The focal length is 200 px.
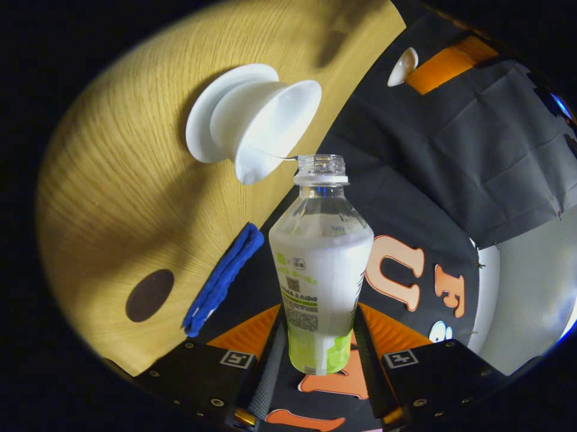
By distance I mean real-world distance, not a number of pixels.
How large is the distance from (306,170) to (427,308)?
88.0 cm

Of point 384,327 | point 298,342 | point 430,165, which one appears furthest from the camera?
point 430,165

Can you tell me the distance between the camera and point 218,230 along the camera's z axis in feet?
0.979

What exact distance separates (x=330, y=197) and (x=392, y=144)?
864 mm

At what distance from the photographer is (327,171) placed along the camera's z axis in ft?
0.303

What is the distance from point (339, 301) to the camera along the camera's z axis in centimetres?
9.1

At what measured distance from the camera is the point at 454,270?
70.9cm

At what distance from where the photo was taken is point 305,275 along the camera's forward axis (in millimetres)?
87

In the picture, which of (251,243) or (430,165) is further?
(430,165)

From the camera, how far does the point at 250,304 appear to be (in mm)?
496

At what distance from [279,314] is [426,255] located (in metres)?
0.872

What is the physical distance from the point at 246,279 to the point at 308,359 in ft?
1.501

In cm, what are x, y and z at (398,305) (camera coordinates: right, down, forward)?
(39.4, 38.2, 55.2)

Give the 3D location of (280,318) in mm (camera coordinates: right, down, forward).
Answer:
(-8, 78, 112)

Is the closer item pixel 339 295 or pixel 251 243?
pixel 339 295

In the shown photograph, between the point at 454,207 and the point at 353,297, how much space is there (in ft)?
3.851

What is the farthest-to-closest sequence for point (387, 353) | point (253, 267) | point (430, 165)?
1. point (430, 165)
2. point (253, 267)
3. point (387, 353)

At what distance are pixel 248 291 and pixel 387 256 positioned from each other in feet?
1.717

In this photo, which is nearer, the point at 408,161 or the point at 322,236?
the point at 322,236

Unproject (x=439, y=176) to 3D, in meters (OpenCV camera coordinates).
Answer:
(0.743, -0.240, 0.725)

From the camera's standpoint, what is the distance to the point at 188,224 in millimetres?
196

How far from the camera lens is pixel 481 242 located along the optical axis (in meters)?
0.872

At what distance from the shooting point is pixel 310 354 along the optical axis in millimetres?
106
